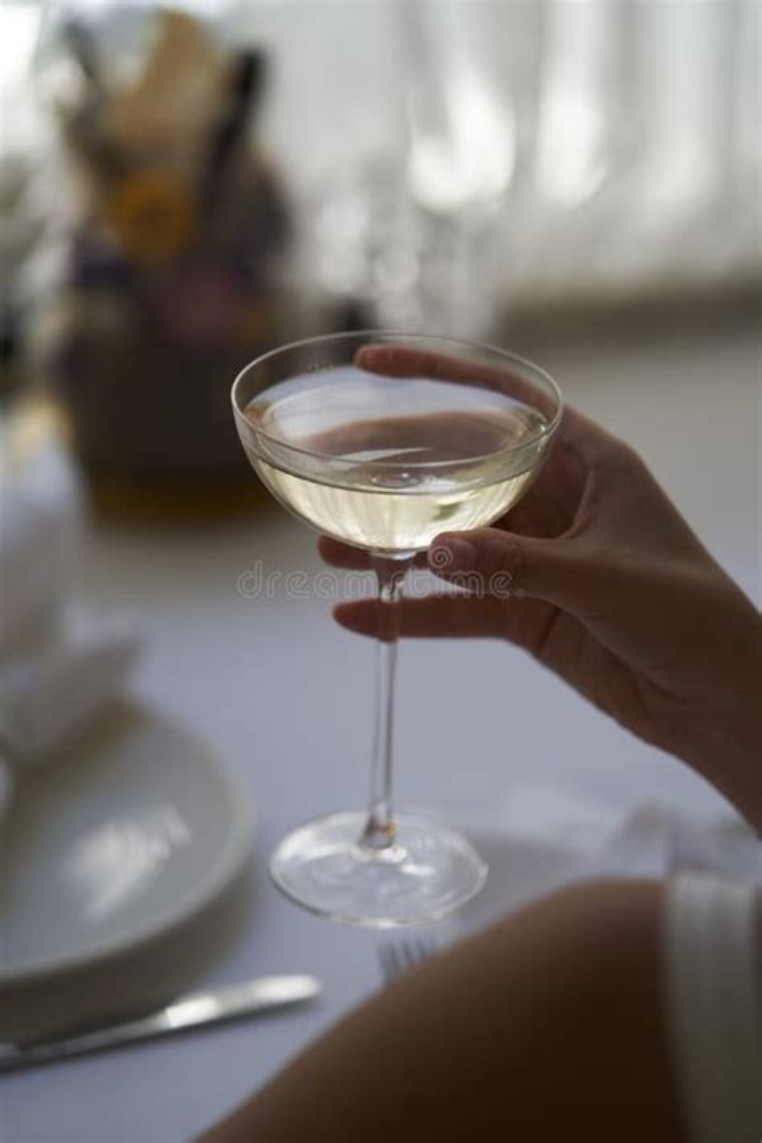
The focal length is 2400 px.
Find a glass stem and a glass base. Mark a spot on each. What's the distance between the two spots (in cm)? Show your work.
Glass stem: pixel (383, 704), depth ~ 71.0 cm
Glass base: pixel (376, 872), depth ~ 72.7 cm
Offset across the image ~ 5.2 cm
Depth offset = 72.7 - 71.0 = 1.7 cm
Distance = sqrt(offset across the image**2 + depth offset**2) = sqrt(5.2**2 + 1.7**2) = 5.5 cm
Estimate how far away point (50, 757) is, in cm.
89.6
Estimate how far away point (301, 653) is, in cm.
102.8
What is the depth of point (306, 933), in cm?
81.0
